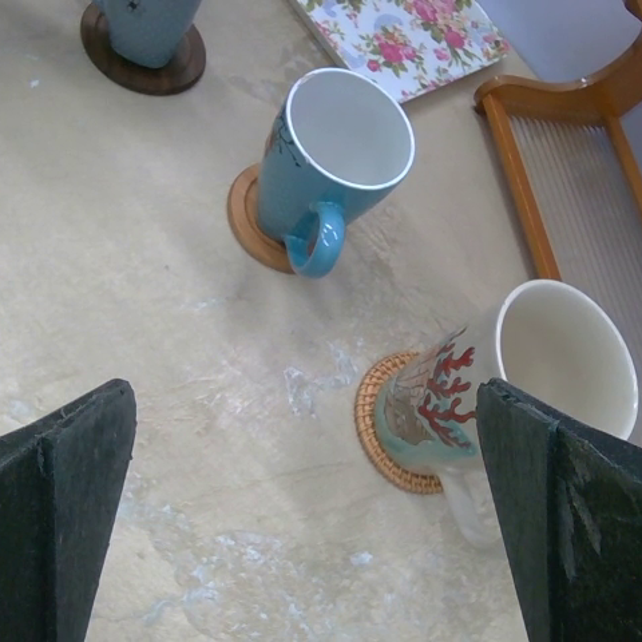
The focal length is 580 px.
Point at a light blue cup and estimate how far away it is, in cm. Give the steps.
Pixel: (349, 134)
Opposite edges: (267, 234), (381, 90)
Size in the image = √((381 - 267)² + (234 - 90)²) = 184 px
Physical size ≈ 11.6 cm
Depth = focal length × physical size / size in the image = 580 × 11.6 / 184 = 36.6 cm
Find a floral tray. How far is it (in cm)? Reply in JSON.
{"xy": [412, 43], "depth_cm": 54.7}
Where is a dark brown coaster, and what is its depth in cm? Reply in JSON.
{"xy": [165, 80], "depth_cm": 41.9}
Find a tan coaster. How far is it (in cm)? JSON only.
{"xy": [264, 248], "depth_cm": 40.3}
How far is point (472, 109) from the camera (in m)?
0.554
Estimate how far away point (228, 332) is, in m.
0.378
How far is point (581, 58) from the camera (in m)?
0.617
